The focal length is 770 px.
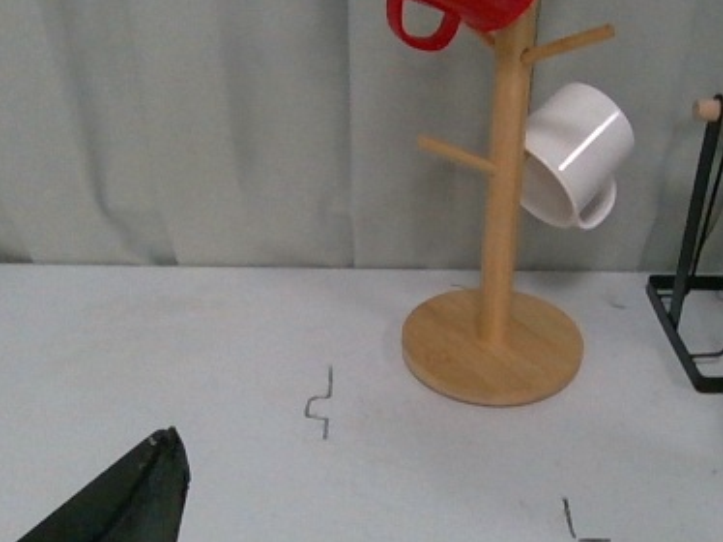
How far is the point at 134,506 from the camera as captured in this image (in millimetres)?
86

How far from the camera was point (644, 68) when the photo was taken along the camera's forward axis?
0.503 metres

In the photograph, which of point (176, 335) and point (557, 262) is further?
point (557, 262)

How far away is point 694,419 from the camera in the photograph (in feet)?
1.555

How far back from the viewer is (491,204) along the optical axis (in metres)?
0.470

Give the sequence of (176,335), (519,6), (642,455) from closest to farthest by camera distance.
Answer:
(519,6) → (642,455) → (176,335)

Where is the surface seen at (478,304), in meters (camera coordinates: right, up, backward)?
(0.080, -0.023, -0.522)

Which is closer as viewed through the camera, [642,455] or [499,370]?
[642,455]

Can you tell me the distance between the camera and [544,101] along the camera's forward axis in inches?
20.21

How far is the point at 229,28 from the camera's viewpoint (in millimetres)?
508

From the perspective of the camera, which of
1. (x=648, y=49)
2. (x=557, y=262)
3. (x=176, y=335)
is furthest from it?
(x=557, y=262)

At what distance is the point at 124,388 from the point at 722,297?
44.5cm

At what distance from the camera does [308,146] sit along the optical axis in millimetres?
561

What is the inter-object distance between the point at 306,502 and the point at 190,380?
0.137m

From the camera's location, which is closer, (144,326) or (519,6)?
(519,6)

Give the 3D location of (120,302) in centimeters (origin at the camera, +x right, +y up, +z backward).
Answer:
(-18.2, -2.4, -60.1)

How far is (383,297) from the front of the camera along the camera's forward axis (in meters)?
0.599

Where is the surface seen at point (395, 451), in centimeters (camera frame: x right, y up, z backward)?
(2.1, -10.7, -45.9)

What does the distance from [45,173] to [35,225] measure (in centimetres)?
5.5

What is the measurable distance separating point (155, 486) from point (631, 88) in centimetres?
49.0

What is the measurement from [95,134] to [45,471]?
242 millimetres

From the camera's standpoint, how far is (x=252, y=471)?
44.9cm

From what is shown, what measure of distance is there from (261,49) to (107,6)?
0.338 ft
